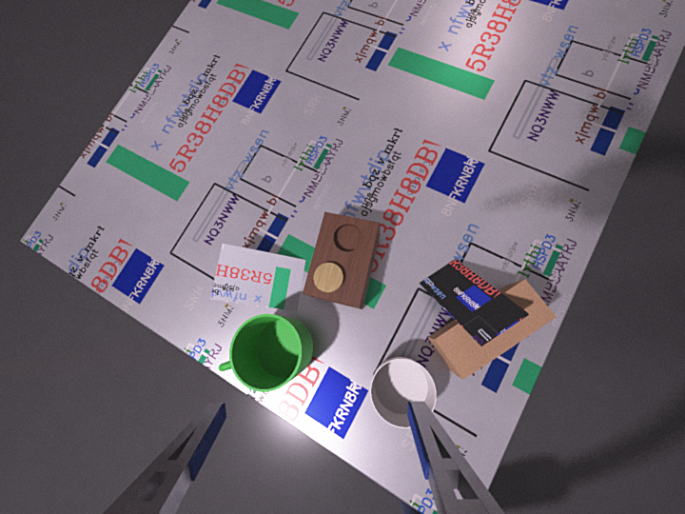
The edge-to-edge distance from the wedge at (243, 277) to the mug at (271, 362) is 0.010 m.
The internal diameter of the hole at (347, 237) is 0.039 m.
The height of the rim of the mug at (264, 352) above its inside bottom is 0.072 m.
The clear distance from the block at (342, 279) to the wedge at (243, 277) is 0.018 m.
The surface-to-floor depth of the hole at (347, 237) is 0.009 m.
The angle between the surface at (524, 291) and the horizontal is 0°.
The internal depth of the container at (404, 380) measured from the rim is 0.045 m.
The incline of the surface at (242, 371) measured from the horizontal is 88°.
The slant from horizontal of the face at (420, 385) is 0°.
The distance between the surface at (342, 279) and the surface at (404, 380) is 0.161 m.
